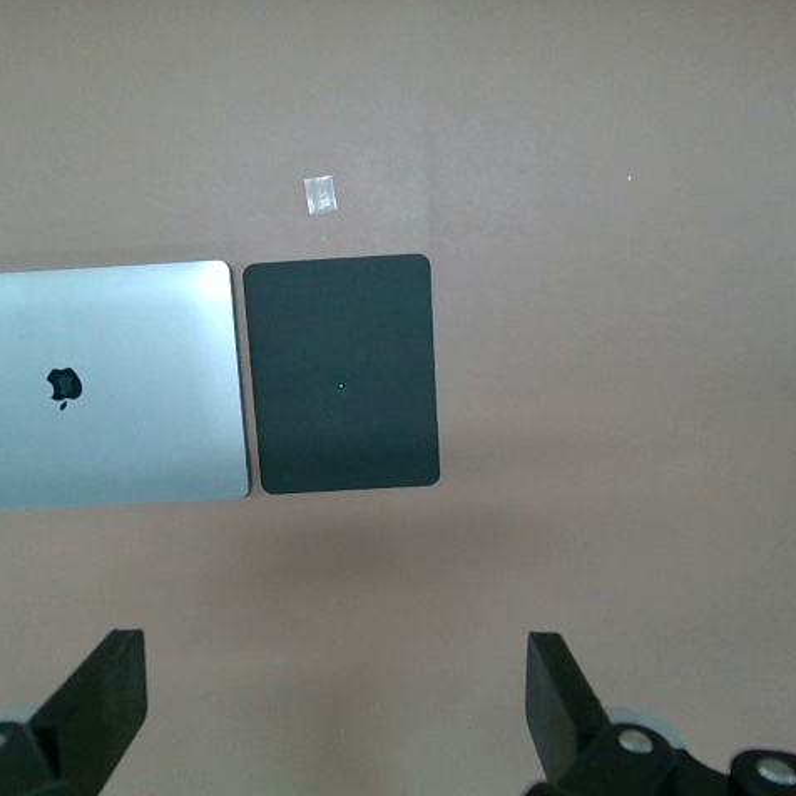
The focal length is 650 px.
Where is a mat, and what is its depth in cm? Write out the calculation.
Pixel: (340, 372)
Opposite edges: (336, 259), (348, 488)
Apparent span = sqrt((348 - 336)**2 + (488 - 259)**2) = 229 px
Physical span ~ 20.4 cm
Distance = focal length * physical span / apparent span = 650 * 20.4 / 229 = 57.9 cm
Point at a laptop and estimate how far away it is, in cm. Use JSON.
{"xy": [67, 383], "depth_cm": 57.0}
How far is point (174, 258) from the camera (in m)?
0.56
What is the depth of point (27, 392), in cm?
57.1
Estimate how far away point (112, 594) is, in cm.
60.6
